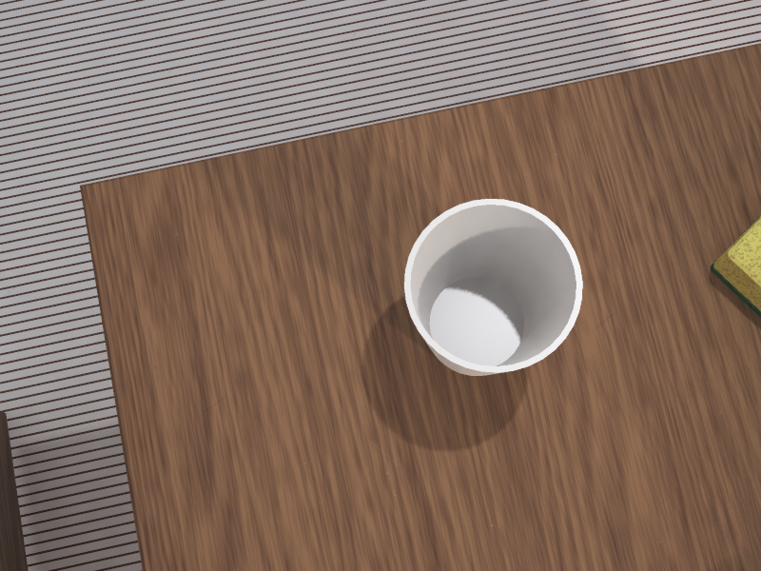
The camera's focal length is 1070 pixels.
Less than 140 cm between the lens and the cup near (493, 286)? Yep.
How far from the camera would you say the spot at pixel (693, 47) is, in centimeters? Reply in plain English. The picture puts the spot at pixel (693, 47) at a depth of 149.2 cm.
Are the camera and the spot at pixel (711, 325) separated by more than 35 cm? Yep.
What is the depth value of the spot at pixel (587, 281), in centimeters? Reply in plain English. The distance between the lens and the spot at pixel (587, 281) is 63.0 cm.
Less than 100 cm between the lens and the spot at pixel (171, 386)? Yep.
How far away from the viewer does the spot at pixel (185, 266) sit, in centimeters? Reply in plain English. The estimated depth of the spot at pixel (185, 266) from the camera is 63.4 cm.
